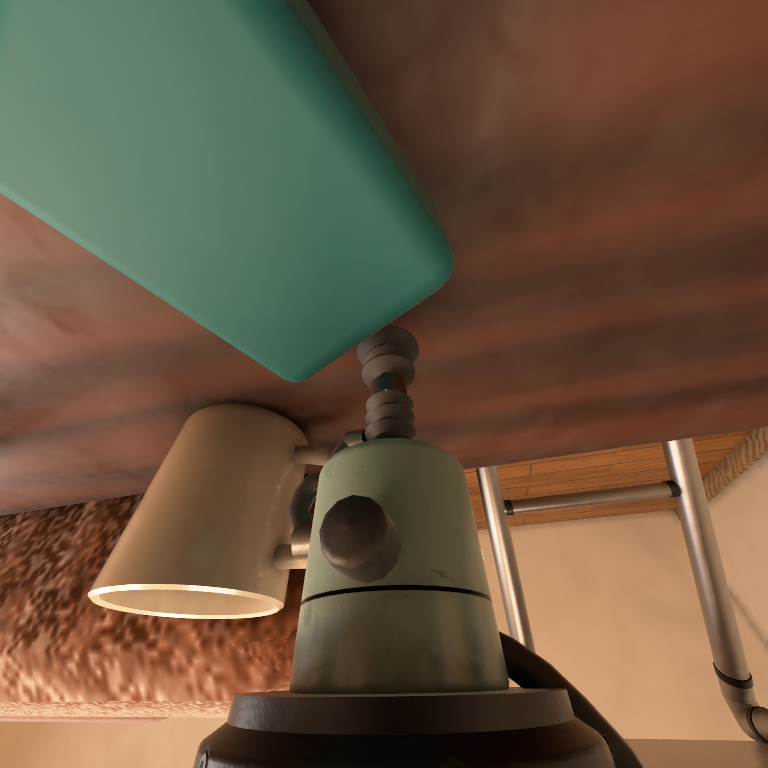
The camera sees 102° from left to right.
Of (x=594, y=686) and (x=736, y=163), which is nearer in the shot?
(x=736, y=163)

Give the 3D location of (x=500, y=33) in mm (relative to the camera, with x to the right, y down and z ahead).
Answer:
(31, -92, 81)

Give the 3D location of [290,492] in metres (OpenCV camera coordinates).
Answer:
(-0.053, 0.061, 0.174)

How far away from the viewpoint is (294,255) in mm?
73

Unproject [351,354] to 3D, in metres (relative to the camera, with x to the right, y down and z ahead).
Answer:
(-0.017, -0.015, 0.161)

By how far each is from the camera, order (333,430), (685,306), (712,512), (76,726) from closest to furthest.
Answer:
(685,306)
(333,430)
(712,512)
(76,726)

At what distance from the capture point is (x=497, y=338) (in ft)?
0.506

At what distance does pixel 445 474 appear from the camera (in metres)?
0.070

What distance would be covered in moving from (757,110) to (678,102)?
1.00 inches

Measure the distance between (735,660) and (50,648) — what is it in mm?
1134

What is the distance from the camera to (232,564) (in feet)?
0.431

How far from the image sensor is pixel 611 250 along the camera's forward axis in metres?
0.123

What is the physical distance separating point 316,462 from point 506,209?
15.6 cm

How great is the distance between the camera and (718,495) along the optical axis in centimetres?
180.0

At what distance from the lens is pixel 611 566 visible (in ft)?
6.793

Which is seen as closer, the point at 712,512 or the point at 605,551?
the point at 712,512

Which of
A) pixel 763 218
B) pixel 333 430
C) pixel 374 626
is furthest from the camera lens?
pixel 333 430

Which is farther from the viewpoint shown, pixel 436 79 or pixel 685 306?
pixel 685 306

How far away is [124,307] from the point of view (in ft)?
0.456

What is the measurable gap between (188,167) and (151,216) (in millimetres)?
15

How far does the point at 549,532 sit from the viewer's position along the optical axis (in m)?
2.297

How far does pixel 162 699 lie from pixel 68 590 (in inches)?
4.33

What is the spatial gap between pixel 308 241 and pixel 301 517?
0.229 ft
